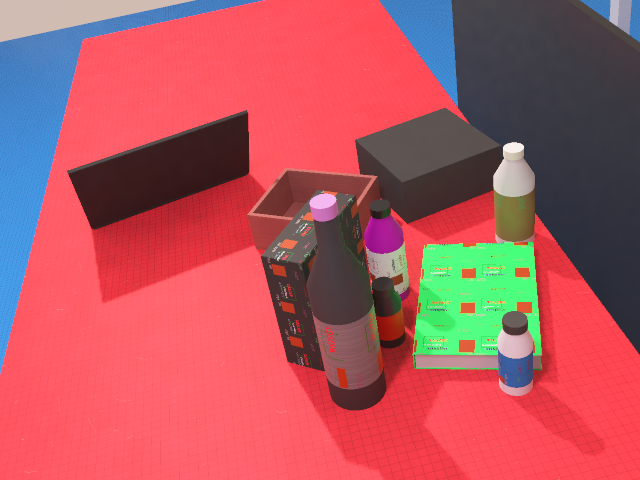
Question: How far off is the book at (x=473, y=303) from whoever took this picture? Answer in feet.
Answer: 3.6

Question: Which object, the bottle at (x=388, y=313) or the box at (x=429, y=163), has more distance to the camera?
Answer: box

Question: Between pixel (x=481, y=257) and pixel (x=67, y=251), which is further from where the shot was taken?
Answer: pixel (x=67, y=251)

Question: From this vantage point, how far off is pixel (x=311, y=44)? Answer in feet.
Answer: 6.7

Question: Distance of pixel (x=395, y=134) from the lens? Answer in feet.
Answer: 4.6

